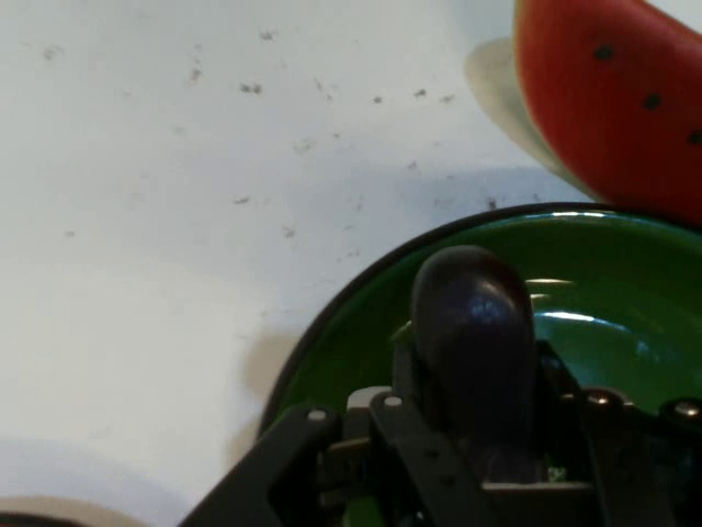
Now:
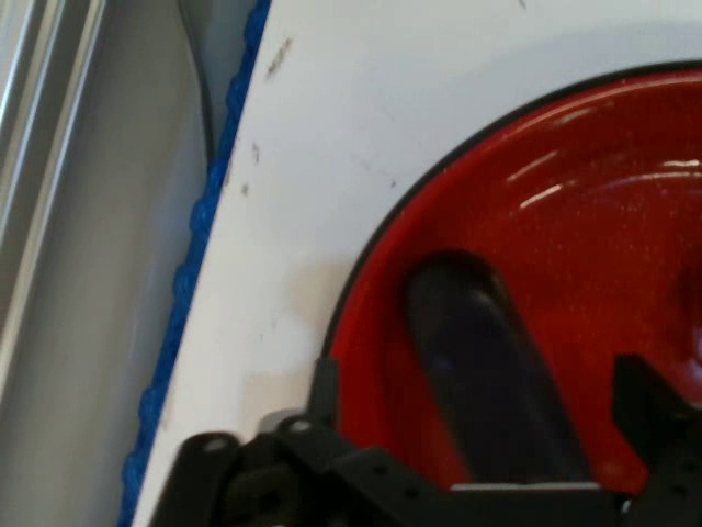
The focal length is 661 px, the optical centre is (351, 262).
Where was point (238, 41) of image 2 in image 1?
out of view
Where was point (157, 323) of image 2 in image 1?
out of view
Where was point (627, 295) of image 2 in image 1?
out of view
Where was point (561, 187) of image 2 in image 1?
out of view
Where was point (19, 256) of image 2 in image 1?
out of view
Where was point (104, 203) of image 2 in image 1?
out of view
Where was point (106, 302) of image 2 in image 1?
out of view
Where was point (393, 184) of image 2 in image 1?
out of view
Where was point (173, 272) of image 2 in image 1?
out of view
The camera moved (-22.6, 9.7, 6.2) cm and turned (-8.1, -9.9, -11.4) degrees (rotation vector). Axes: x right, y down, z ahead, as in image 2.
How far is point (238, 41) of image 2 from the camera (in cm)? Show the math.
In image 1: out of view, so can't triangulate
Depth ≈ 51.0 cm
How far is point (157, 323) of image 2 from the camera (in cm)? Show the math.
In image 1: out of view, so can't triangulate
Depth ≈ 51.3 cm
